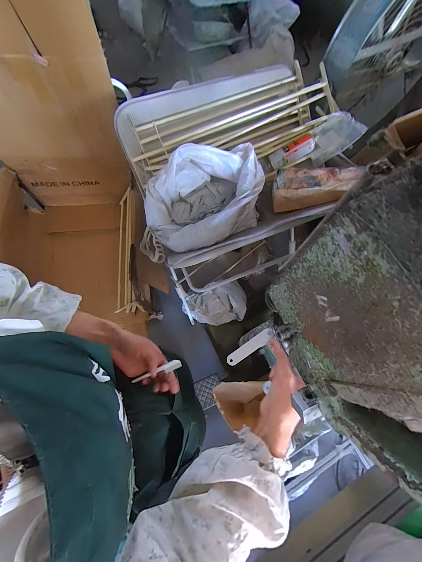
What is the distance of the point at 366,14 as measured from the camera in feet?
3.393

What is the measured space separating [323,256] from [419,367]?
0.194ft

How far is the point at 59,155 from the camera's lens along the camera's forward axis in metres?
1.137

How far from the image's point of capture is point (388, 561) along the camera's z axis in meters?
0.391

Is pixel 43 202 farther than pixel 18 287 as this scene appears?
Yes

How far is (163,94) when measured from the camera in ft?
2.718

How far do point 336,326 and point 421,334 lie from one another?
1.78 inches

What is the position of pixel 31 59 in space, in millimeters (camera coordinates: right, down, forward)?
(-576, -712, 727)

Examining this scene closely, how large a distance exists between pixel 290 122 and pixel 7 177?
1417mm

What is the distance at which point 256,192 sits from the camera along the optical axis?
2.273 feet

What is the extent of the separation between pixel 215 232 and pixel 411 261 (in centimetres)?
58.2

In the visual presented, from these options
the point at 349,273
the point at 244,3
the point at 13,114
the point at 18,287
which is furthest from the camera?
the point at 244,3

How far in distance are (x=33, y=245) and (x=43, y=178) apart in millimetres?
431

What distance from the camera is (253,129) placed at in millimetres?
885

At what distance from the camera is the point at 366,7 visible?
1.023 m

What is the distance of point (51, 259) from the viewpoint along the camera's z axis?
1456 millimetres

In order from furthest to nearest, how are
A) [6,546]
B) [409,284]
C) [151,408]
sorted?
[151,408] → [6,546] → [409,284]

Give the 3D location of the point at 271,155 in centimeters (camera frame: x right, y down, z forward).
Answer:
(22.6, -47.0, 84.9)

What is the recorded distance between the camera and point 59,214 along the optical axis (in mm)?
1467

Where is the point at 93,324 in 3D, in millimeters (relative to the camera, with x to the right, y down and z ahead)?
(-209, 78, 405)

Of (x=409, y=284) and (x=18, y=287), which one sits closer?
(x=409, y=284)

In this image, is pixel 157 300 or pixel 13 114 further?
pixel 157 300

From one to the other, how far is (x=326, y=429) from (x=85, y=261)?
1.663 meters
